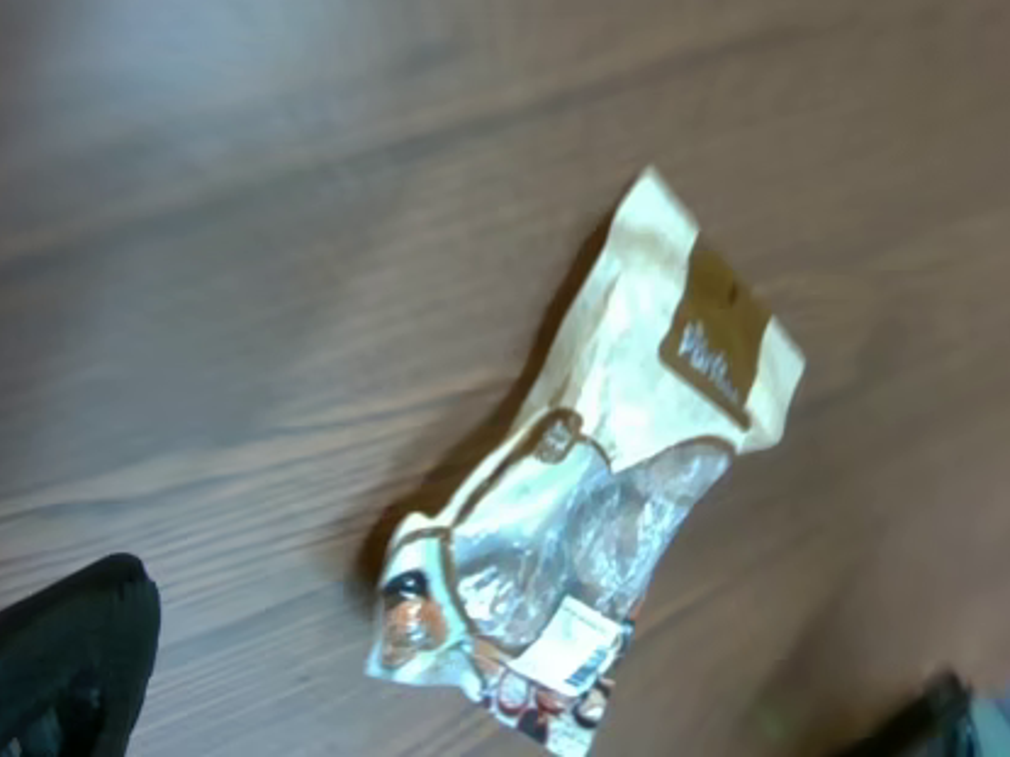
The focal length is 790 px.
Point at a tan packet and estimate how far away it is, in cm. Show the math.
Position in the image: (514, 573)
Edge pixels: (462, 687), (722, 264)
Size in the image = sqrt((722 - 462)^2 + (687 - 264)^2) = 497 px
Actual size ≈ 21.2 cm
Distance from the camera = focal length * actual size / size in the image = 790 * 21.2 / 497 = 33.7 cm
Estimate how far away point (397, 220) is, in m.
0.280
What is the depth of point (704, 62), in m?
0.329
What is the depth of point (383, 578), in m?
0.295
